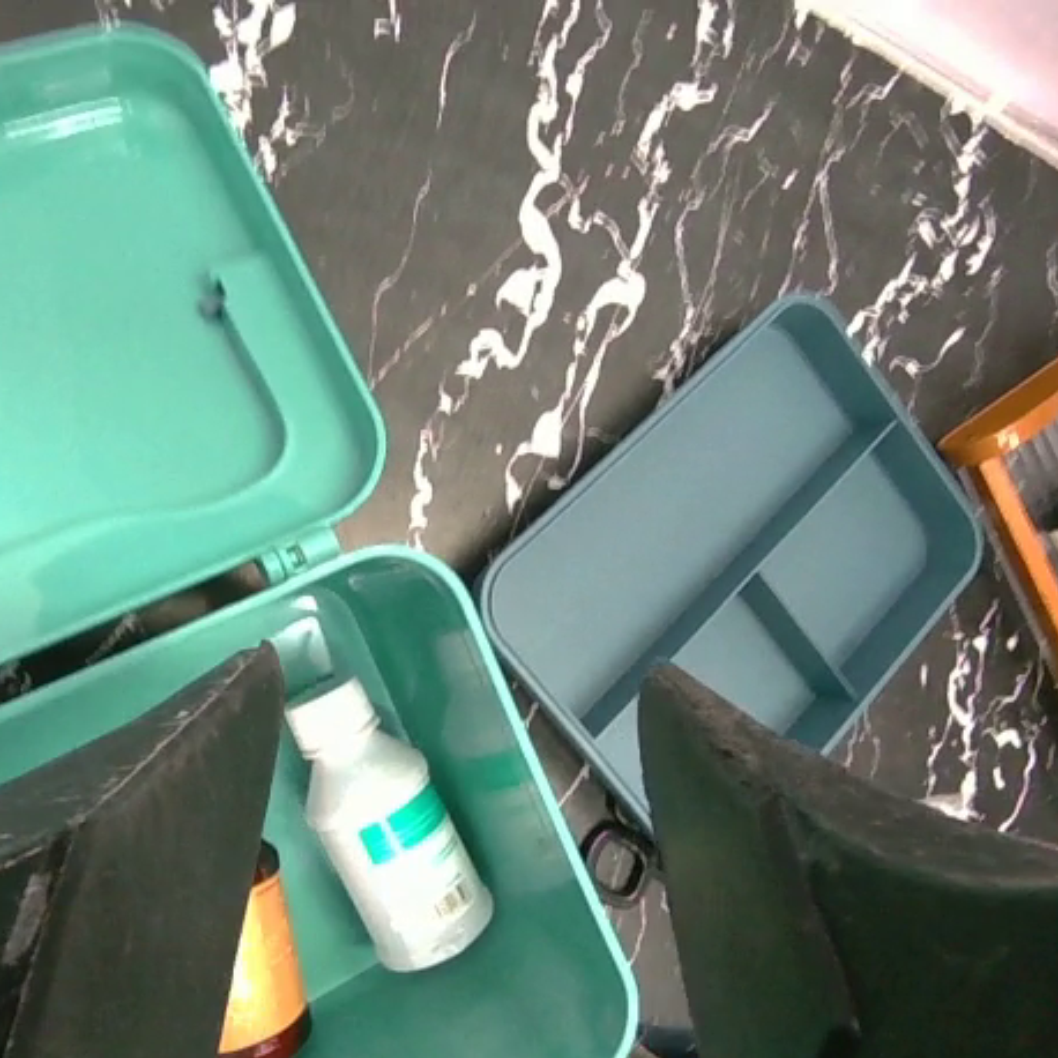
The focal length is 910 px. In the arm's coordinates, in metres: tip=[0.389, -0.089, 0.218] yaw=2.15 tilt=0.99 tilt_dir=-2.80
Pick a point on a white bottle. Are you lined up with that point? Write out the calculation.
White bottle: pixel (377, 814)
Where the gripper would land if it went straight down: (286, 652)
Error right in the picture ≈ 0.026 m
Error up in the picture ≈ -0.053 m
Picture right, in the arm's axes = (cos(yaw), sin(yaw)) = (cos(2.15), sin(2.15)) = (-0.547, 0.837)
Picture up, in the arm's axes = (-sin(yaw), cos(yaw)) = (-0.837, -0.547)
Move = error right * picture right + error up * picture up = 0.026 * (-0.547, 0.837) + (-0.053) * (-0.837, -0.547) = (0.030, 0.051) m
Target = tip + move = (0.389, -0.089) + (0.030, 0.051) = (0.419, -0.038) m
Length of the move = sqrt(0.030^2 + 0.051^2) = 0.059 m
Lined up (within 0.02 m)? 0.059 >= 0.02, so no
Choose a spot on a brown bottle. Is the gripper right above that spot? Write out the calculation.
Brown bottle: pixel (264, 1029)
Where the gripper would land if it went straight down: (286, 652)
Error right in the picture ≈ -0.010 m
Error up in the picture ≈ -0.119 m
Picture right, in the arm's axes = (cos(yaw), sin(yaw)) = (cos(2.15), sin(2.15)) = (-0.547, 0.837)
Picture up, in the arm's axes = (-sin(yaw), cos(yaw)) = (-0.837, -0.547)
Move = error right * picture right + error up * picture up = -0.010 * (-0.547, 0.837) + (-0.119) * (-0.837, -0.547) = (0.105, 0.057) m
Target = tip + move = (0.389, -0.089) + (0.105, 0.057) = (0.494, -0.032) m
Length of the move = sqrt(0.105^2 + 0.057^2) = 0.119 m
Lined up (within 0.02 m)? 0.119 >= 0.02, so no
